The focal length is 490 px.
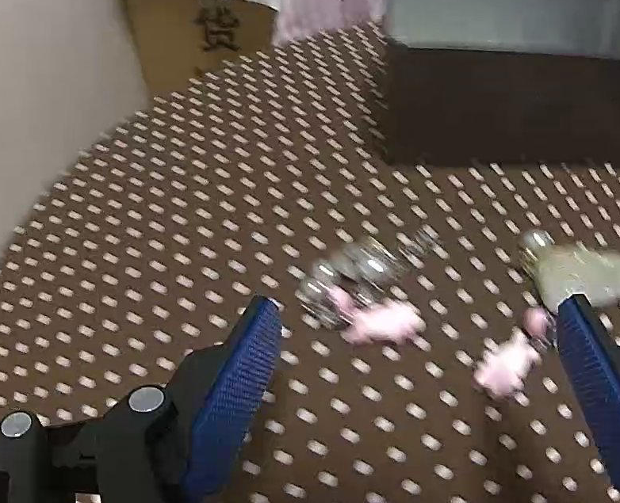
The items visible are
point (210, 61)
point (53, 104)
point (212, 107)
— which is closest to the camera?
point (212, 107)

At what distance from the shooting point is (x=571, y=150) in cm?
21.4

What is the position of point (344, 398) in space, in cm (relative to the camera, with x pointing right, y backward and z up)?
(1.0, -16.8, -5.2)

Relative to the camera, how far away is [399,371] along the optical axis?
171 millimetres

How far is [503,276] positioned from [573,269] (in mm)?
29

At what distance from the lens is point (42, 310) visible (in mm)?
203

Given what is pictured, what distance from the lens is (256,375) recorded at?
0.338ft

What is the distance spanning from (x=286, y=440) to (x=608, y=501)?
111mm

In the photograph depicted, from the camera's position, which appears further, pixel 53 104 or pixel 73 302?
pixel 53 104

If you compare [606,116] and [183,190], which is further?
[183,190]

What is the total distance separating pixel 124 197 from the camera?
0.242 m

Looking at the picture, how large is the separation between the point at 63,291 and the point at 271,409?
0.115 meters

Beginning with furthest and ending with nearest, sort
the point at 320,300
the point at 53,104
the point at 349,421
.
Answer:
the point at 53,104
the point at 320,300
the point at 349,421

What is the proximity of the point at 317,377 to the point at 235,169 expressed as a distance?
0.119 meters

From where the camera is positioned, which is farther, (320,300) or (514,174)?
(514,174)

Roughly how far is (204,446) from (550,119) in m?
0.202

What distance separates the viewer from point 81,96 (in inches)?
35.04

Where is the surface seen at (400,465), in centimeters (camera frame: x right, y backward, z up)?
(2.6, -15.0, -7.2)

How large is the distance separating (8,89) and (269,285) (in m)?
0.751

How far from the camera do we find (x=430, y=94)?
200mm

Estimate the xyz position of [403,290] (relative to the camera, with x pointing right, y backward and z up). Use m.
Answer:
(0.036, -0.192, -0.016)

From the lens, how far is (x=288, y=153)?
0.824 feet

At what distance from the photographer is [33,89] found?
749mm
